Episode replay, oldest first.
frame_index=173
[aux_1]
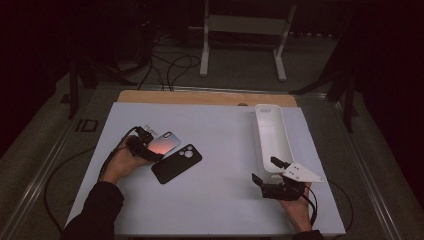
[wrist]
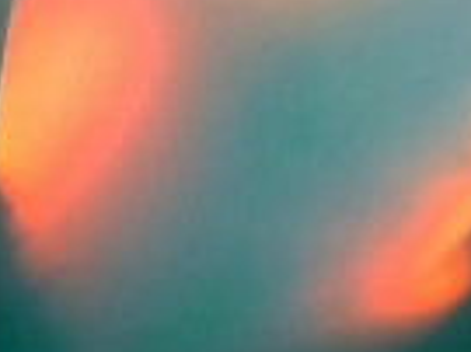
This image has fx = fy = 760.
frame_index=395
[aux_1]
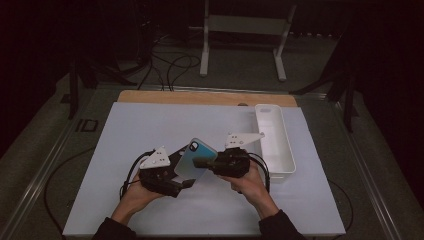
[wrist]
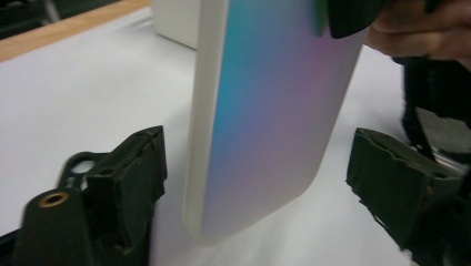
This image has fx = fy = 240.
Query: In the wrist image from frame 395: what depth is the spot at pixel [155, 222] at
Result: about 20cm
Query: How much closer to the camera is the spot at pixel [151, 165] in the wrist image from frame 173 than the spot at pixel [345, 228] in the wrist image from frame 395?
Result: 12cm
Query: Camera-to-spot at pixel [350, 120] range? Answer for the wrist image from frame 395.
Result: about 31cm
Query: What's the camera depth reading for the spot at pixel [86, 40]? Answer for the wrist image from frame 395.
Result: about 37cm
